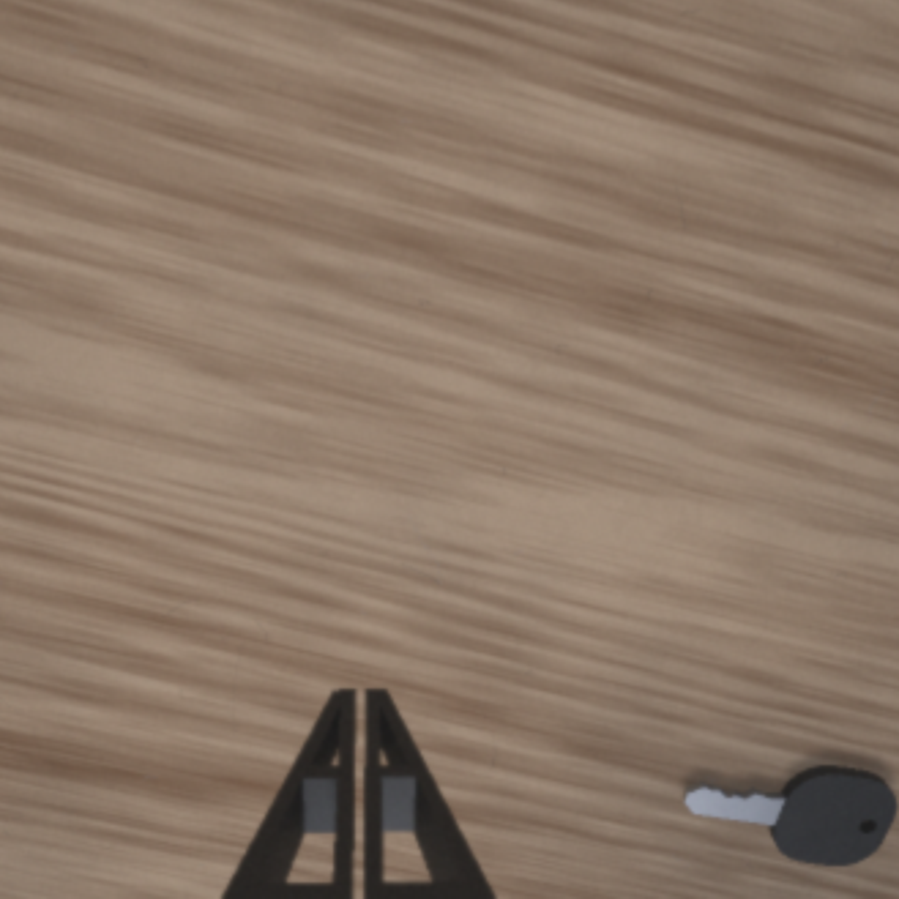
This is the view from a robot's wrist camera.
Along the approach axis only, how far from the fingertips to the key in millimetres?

56 millimeters.

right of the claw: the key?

Yep.

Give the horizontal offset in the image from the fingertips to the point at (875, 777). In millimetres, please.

Right by 115 millimeters.

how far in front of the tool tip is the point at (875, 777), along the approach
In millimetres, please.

57 millimeters.

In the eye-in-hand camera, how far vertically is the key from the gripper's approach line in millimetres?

Down by 79 millimeters.

